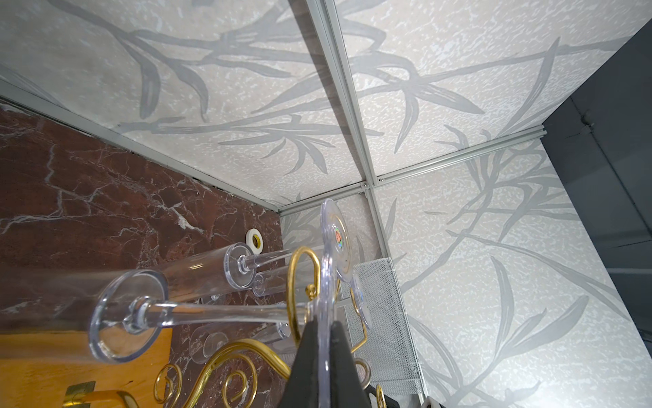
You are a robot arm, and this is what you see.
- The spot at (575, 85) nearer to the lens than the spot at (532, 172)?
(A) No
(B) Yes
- B
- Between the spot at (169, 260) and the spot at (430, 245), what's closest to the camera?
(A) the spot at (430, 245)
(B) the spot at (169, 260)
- B
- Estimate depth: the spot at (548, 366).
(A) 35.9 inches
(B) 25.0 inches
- B
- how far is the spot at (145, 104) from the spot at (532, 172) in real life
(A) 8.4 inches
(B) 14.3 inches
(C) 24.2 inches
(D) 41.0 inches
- D
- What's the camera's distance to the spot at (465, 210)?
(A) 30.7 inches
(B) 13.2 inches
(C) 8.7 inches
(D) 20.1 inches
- A
